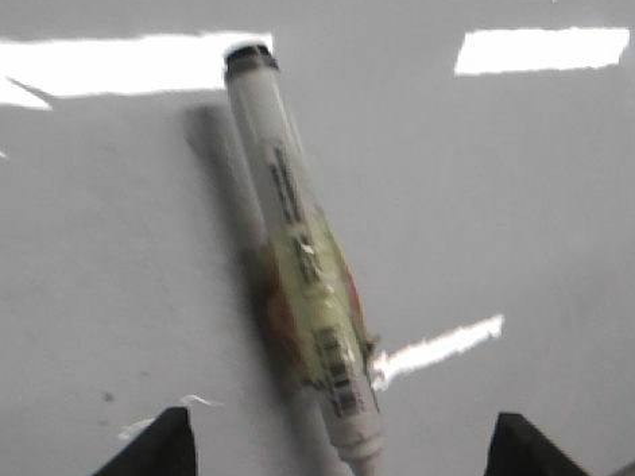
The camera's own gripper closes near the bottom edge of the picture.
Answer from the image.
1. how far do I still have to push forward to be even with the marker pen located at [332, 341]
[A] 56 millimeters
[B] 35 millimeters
[A] 56 millimeters
